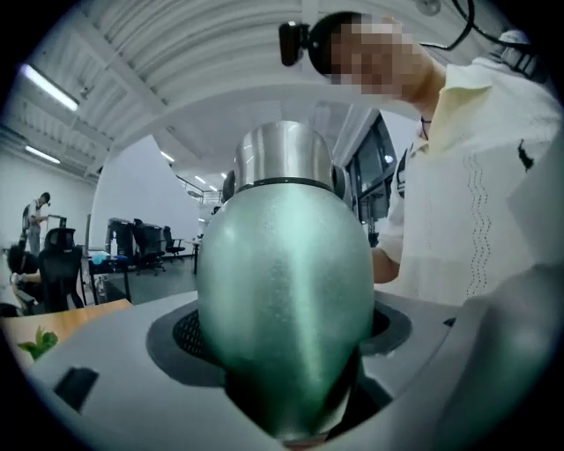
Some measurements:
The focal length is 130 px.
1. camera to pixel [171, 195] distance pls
~133.8in
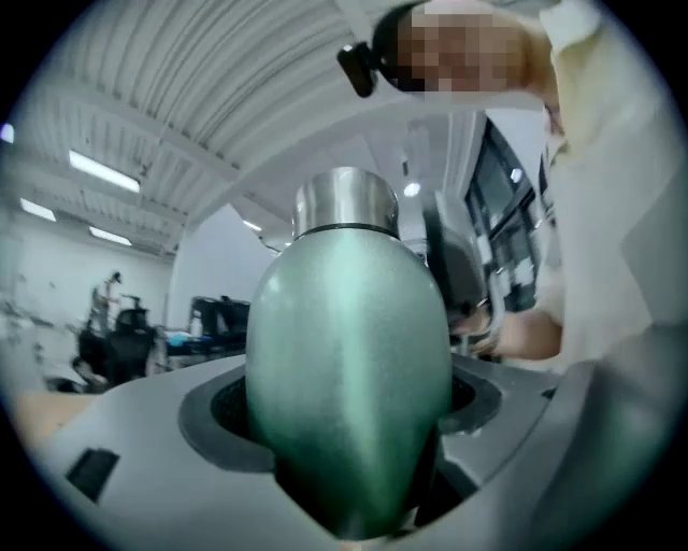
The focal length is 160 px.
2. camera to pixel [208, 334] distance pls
~87.9in
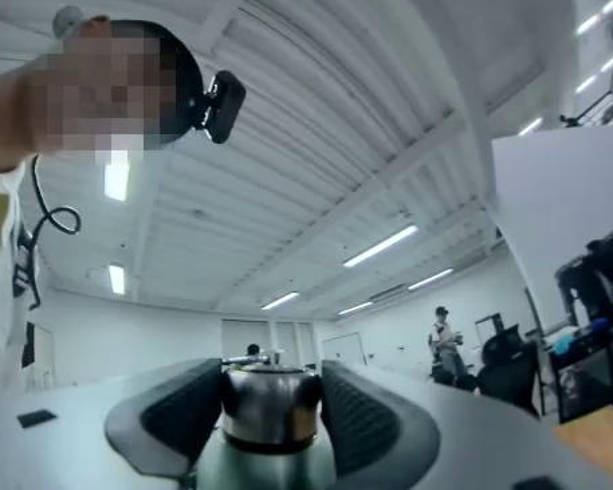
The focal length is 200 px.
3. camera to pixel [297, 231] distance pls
~109.9in
